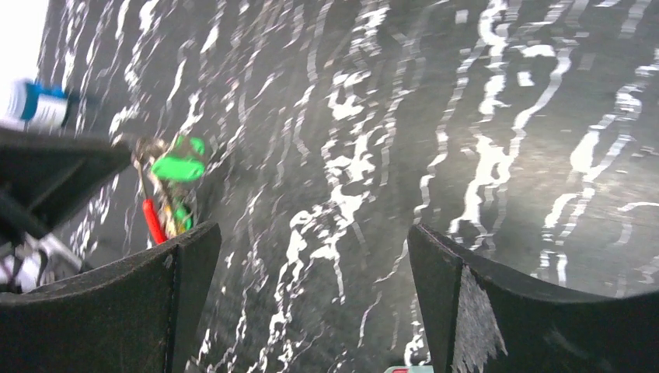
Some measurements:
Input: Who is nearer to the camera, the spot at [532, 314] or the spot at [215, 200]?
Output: The spot at [532, 314].
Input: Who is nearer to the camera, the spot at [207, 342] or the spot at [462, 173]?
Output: The spot at [462, 173].
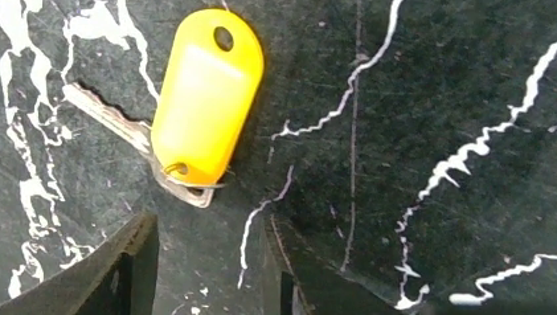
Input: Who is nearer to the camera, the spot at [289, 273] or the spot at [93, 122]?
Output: The spot at [289, 273].
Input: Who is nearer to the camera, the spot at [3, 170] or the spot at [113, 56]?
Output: The spot at [113, 56].
